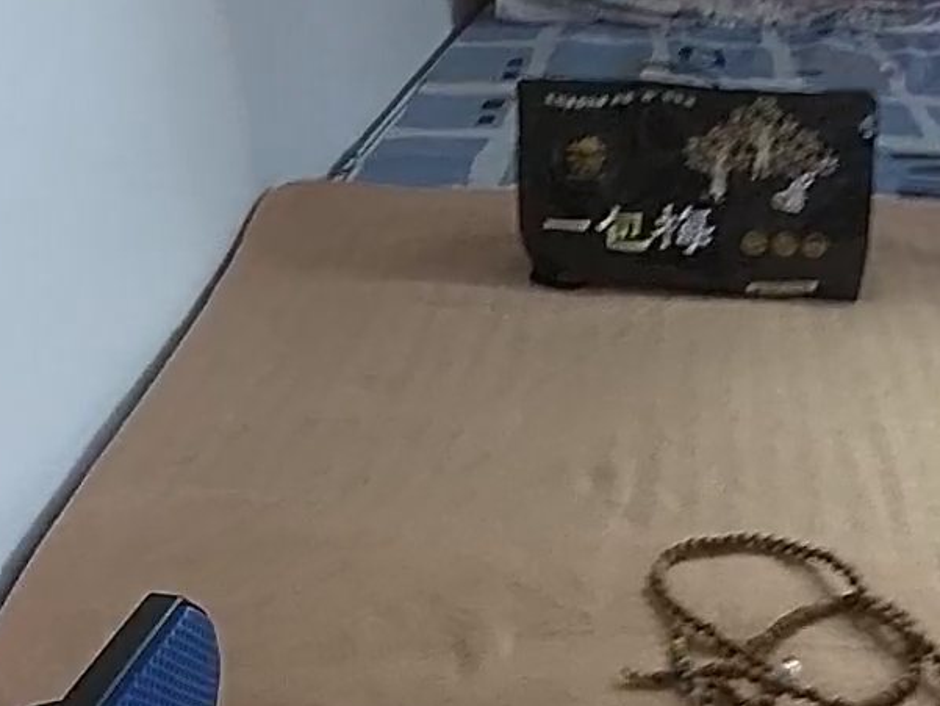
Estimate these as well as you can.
Along the image's vertical axis, the black bag near 698,194 is displaced from the brown beads in this direction: up.
The direction the brown beads must move sideways to be horizontally centred in the image is left.
the black bag near 698,194 is the destination; in depth from the camera, the brown beads goes farther
To be in the horizontal centre of the wrist-camera image, the black bag near 698,194 would need to be nudged to the left.
